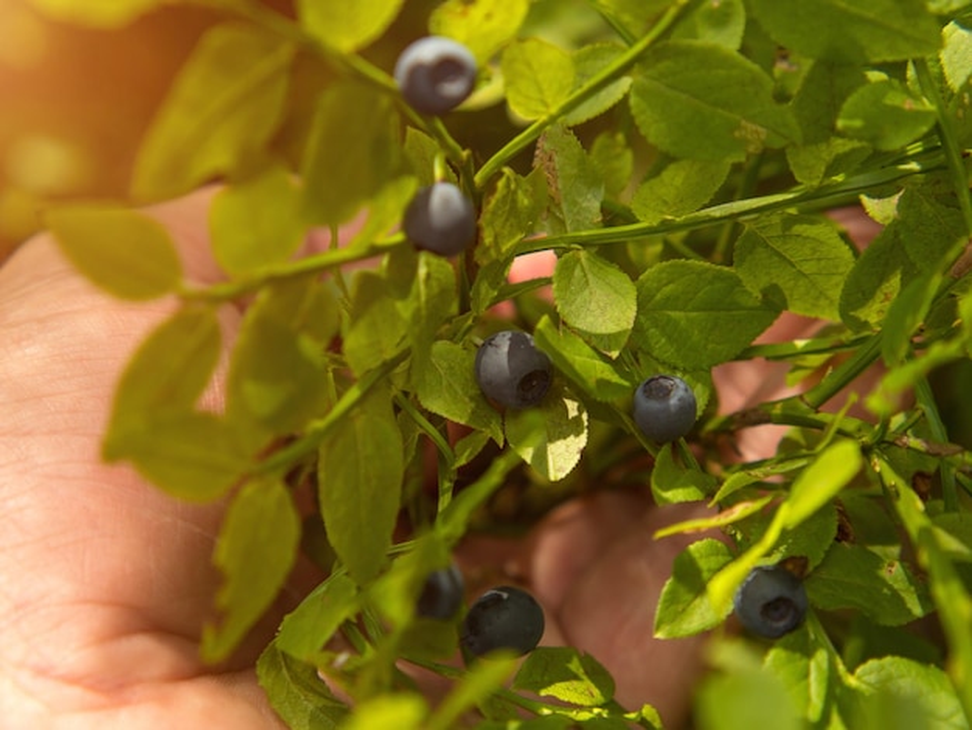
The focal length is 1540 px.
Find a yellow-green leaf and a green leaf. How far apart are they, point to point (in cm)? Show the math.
Yellow-green leaf: at (118, 249), depth ≈ 12.8 cm
Green leaf: at (362, 485), depth ≈ 14.3 cm
Difference across the image ≈ 2.8 cm
Depth difference = 14.3 − 12.8 = 1.5 cm
Straight-line distance = √(difference across the image² + depth difference²) = √(2.8² + 1.5²) = 3.2 cm
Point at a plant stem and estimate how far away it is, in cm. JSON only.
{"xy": [742, 207], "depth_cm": 16.7}
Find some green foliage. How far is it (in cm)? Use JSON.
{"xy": [252, 561], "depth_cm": 13.3}
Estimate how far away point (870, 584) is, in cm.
16.8
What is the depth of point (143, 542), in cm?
22.0
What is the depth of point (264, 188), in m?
0.13
